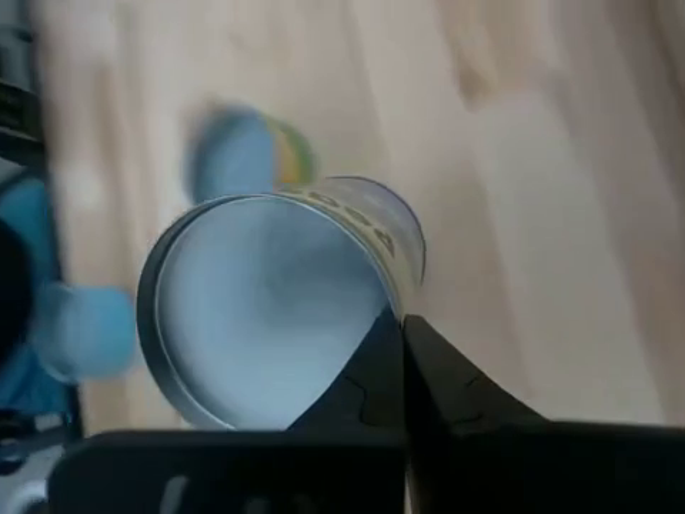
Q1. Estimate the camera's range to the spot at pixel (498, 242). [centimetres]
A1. 20.5 centimetres.

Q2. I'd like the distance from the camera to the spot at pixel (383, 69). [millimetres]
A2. 246 millimetres.

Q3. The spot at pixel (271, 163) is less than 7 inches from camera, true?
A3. No.

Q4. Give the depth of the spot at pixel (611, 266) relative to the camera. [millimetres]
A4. 181 millimetres.

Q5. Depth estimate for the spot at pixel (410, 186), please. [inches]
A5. 9.0 inches.

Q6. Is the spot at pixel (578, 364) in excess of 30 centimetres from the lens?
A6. No.

